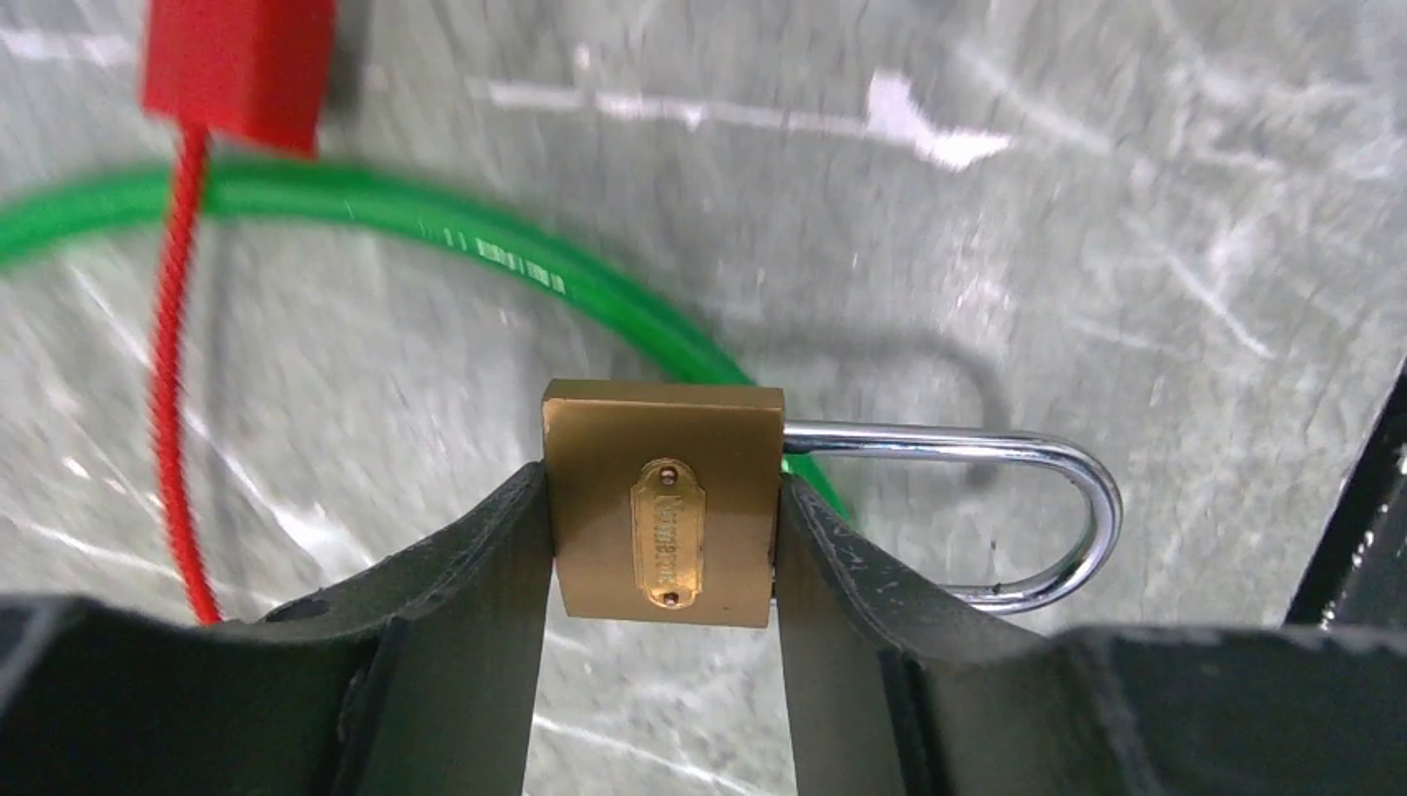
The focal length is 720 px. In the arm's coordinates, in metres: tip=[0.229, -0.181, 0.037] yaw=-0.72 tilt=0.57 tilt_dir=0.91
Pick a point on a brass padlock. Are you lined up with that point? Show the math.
Brass padlock: pixel (661, 451)
Spot straight below the gripper: (672, 486)
Offset right in the picture ~ -0.001 m
Offset up in the picture ~ 0.014 m
Picture right, in the arm's axes = (cos(yaw), sin(yaw)) = (cos(-0.72), sin(-0.72)) = (0.752, -0.659)
Picture up, in the arm's axes = (-sin(yaw), cos(yaw)) = (0.659, 0.752)
Move = offset right * picture right + offset up * picture up = -0.001 * (0.752, -0.659) + 0.014 * (0.659, 0.752) = (0.008, 0.011) m
Target = tip + move = (0.229, -0.181) + (0.008, 0.011) = (0.237, -0.170) m
Distance to move = sqrt(0.008**2 + 0.011**2) = 0.014 m
Lined up (within 0.02 m)? 0.014 < 0.02, so yes
